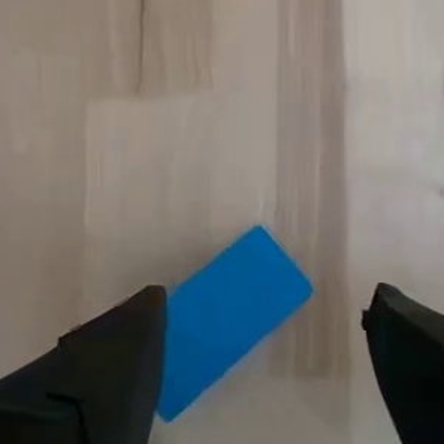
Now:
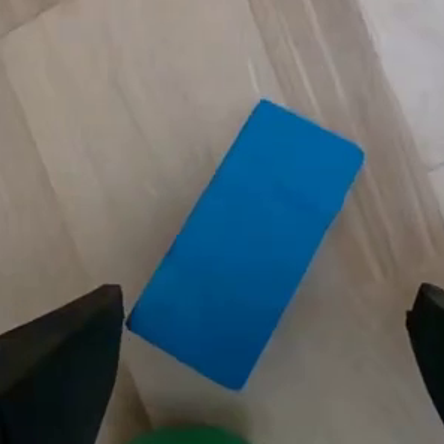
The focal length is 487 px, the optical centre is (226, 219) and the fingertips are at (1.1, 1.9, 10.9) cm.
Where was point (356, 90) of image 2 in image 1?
[325, 244]
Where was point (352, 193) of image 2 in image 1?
[294, 315]
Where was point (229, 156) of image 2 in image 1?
[221, 256]
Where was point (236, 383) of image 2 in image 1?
[168, 417]
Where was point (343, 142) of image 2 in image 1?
[301, 277]
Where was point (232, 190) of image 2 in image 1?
[215, 281]
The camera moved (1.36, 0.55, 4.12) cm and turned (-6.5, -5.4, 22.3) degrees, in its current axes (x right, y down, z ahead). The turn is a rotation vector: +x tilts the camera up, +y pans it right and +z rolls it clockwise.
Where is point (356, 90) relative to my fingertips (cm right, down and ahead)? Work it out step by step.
Same point in image 1: (325, 244)
Lens distortion: small
Corrected for the turn = (325, 244) rotated by (6.5, 5.4, -22.3) degrees = (365, 140)
Parallax in y = 140 - 90 = 50 px
Pixels from centre = 140 - 219 = -79 px
Depth = (focal length * move down - pixels from centre * move ahead) / parallax = (487 * 0.55 - (-79) * 4.12) / 50 = (267.85 - (-325.48)) / 50 = 593.33 / 50 = 11.9 cm
Right of the camera = (x - centre x) * depth / focal length = (356 - 226) * 11.9 / 487 = 3.2 cm
Down from the camera = (y - centre y) * depth / focal length = (90 - 219) * 11.9 / 487 = -3.2 cm
Offset = (right, down, depth) - fingertips = (3.2, -3.2, 11.9) - (1.1, 1.9, 10.9) = (2.1, -5.1, 1.0) cm
Is that point where the fingertips would close? no
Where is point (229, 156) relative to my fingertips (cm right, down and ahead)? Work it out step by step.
Same point in image 1: (221, 256)
Lens distortion: small
Corrected for the turn = (221, 256) rotated by (6.5, 5.4, -22.3) degrees = (270, 192)
Parallax in x = 270 - 229 = 41 px
Pixels from centre = 270 - 226 = 44 px
Depth = (focal length * move right - pixels from centre * move ahead) / parallax = (487 * 1.36 - 44 * 4.12) / 41 = (662.32 - 181.28) / 41 = 481.04 / 41 = 11.7 cm
Right of the camera = (x - centre x) * depth / focal length = (229 - 226) * 11.7 / 487 = 0.1 cm
Down from the camera = (y - centre y) * depth / focal length = (156 - 219) * 11.7 / 487 = -1.5 cm
Offset = (right, down, depth) - fingertips = (0.1, -1.5, 11.7) - (1.1, 1.9, 10.9) = (-1.0, -3.4, 0.8) cm
Is that point where the fingertips would close? no
